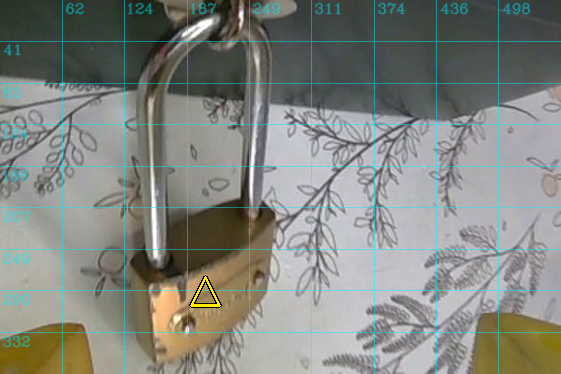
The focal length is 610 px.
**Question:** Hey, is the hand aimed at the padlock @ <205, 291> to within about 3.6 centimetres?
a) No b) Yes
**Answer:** b)

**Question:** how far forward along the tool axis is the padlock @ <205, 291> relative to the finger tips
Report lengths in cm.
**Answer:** 1.9 centimetres

